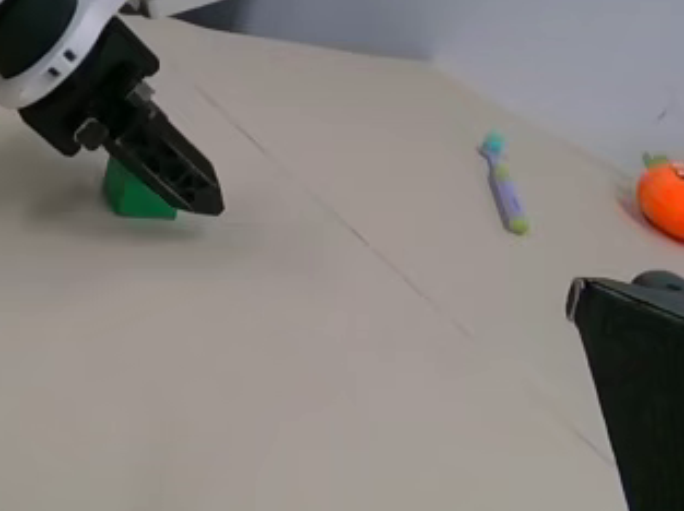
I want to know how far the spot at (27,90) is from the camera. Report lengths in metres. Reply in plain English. The distance from the camera to the spot at (27,90) is 0.335 m.
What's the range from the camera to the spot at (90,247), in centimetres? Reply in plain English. The depth of the spot at (90,247) is 36.5 cm.
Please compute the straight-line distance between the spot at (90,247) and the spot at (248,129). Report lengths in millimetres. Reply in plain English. The actual distance between the spot at (90,247) and the spot at (248,129) is close to 238 mm.
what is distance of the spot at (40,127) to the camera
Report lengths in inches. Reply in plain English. The depth of the spot at (40,127) is 14.2 in.
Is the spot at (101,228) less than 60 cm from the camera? Yes.
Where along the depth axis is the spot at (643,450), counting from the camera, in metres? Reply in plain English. The spot at (643,450) has a depth from the camera of 0.091 m.
